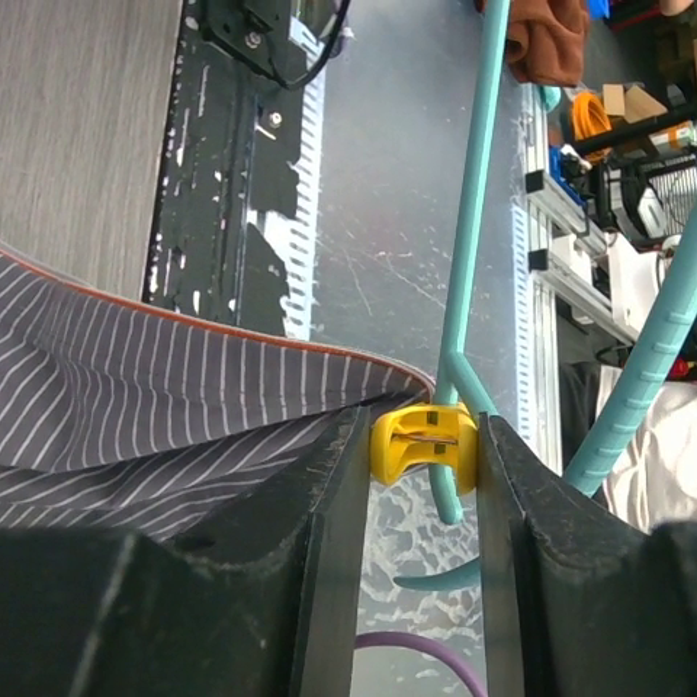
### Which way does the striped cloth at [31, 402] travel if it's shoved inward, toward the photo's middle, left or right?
right

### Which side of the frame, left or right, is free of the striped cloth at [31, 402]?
right

